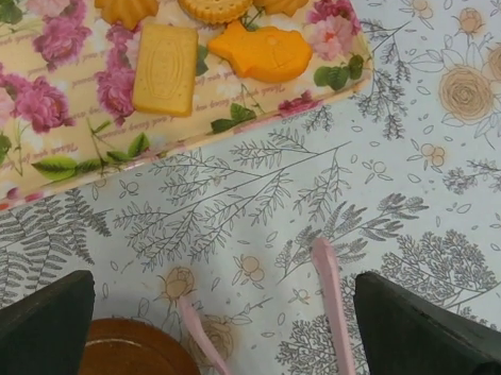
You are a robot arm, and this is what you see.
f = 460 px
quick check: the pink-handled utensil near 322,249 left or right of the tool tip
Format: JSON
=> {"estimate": "right"}
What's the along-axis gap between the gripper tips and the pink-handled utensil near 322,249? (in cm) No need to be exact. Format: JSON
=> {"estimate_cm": 8}
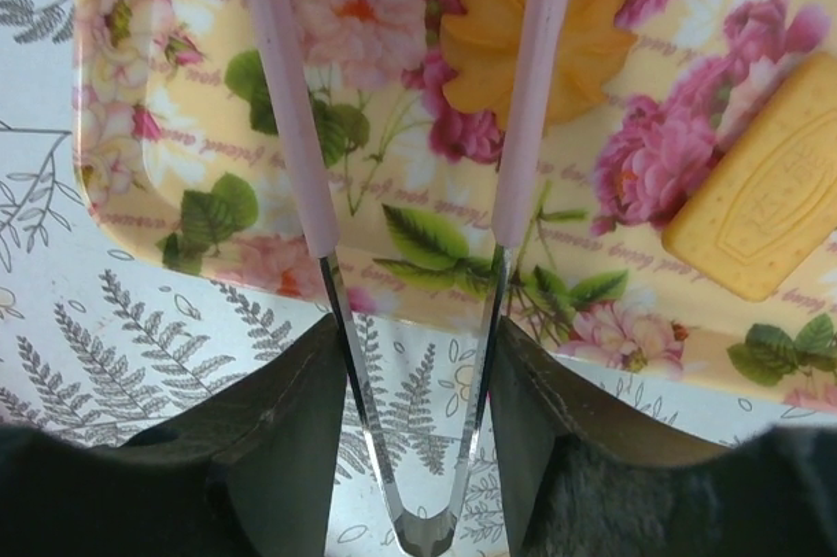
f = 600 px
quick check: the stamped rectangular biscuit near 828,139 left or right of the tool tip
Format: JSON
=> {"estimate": "right"}
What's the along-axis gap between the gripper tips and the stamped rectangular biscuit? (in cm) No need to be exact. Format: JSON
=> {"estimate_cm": 3}
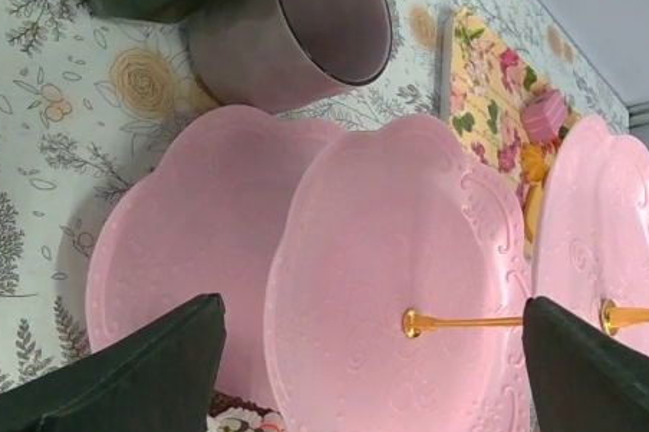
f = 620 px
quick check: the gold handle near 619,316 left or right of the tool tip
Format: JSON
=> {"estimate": "right"}
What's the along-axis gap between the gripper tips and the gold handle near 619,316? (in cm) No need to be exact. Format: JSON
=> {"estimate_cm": 4}
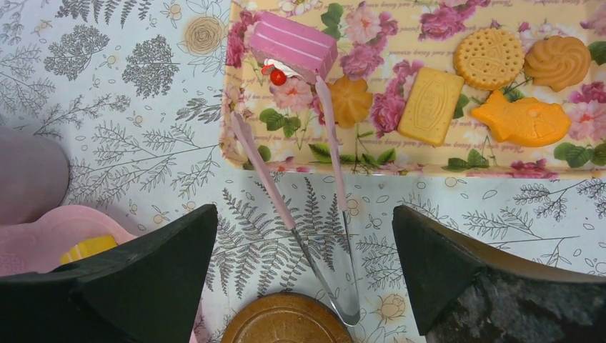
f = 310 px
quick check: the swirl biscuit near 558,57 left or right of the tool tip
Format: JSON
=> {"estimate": "right"}
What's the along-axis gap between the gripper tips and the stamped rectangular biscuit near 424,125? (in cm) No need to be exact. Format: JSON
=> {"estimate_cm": 10}
